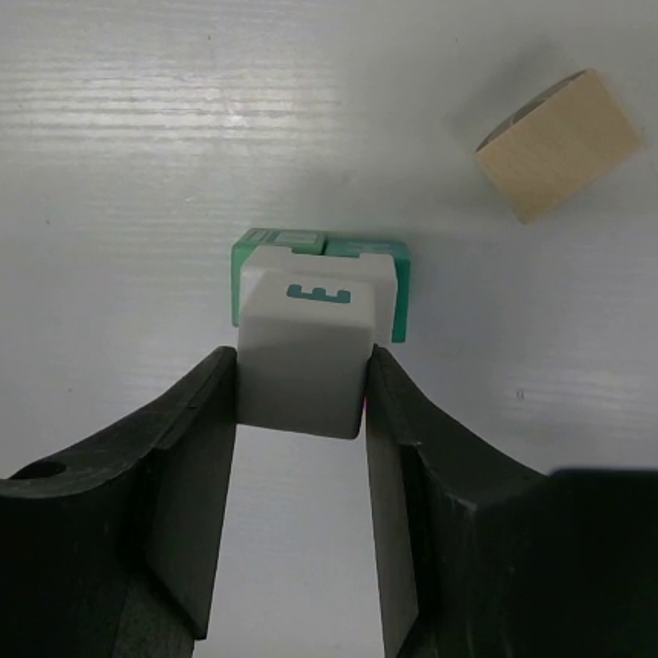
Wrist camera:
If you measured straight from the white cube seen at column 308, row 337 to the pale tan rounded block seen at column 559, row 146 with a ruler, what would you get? Around 11.2 cm, point to point.
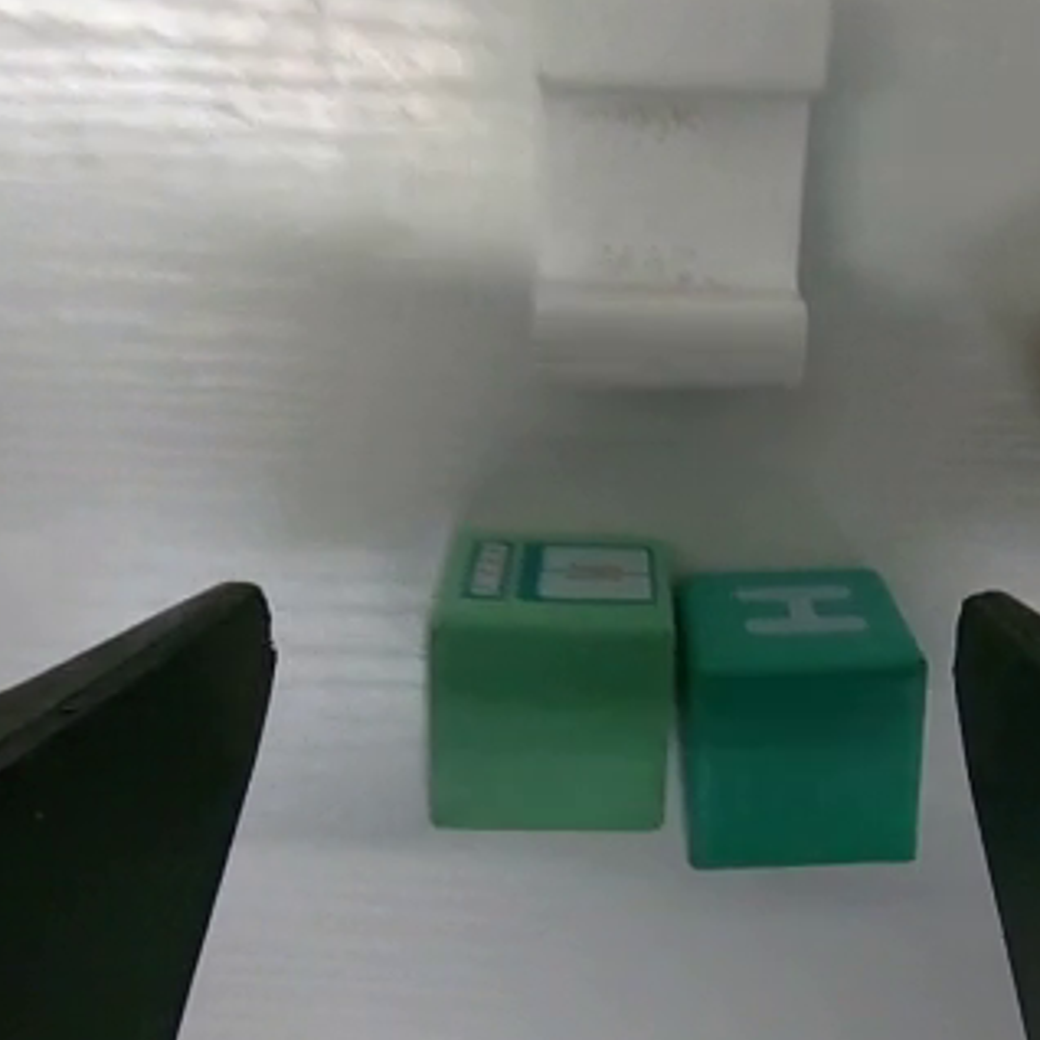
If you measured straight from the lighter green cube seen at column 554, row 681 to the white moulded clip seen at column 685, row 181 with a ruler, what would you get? Around 6.0 cm, point to point.
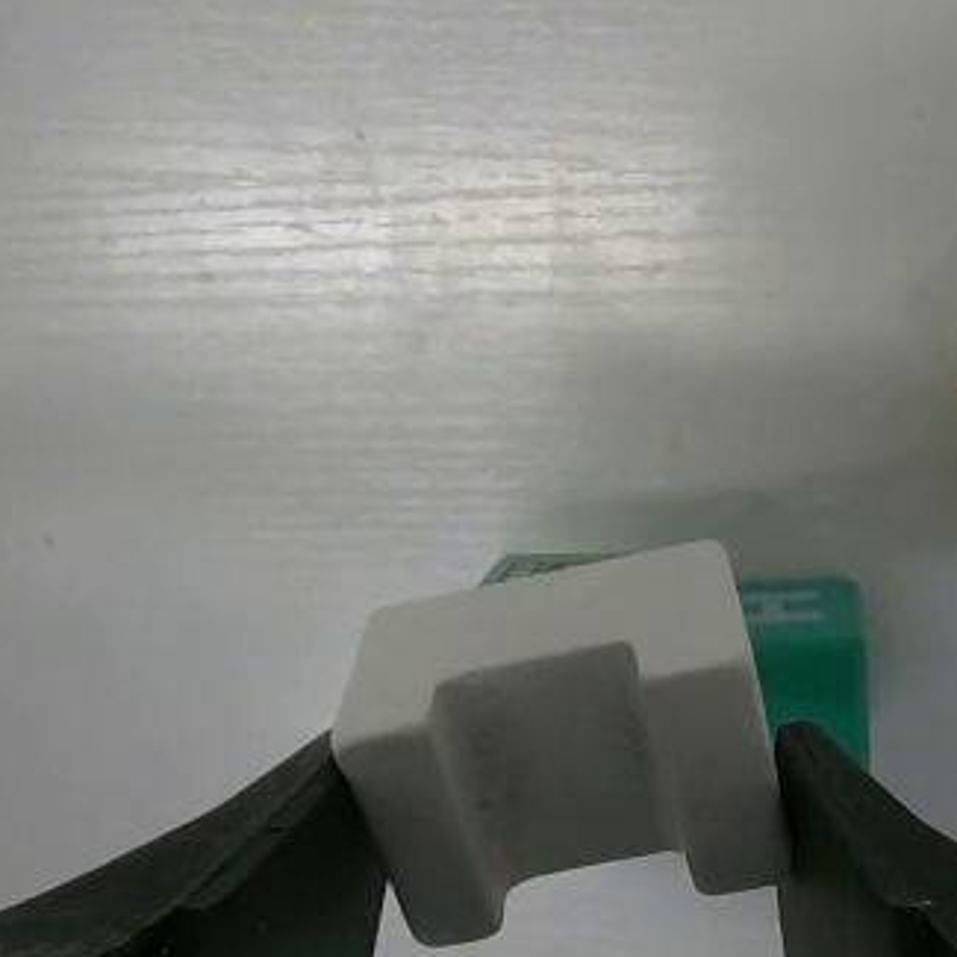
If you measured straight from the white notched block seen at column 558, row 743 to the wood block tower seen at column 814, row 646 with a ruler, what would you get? Around 5.1 cm, point to point.
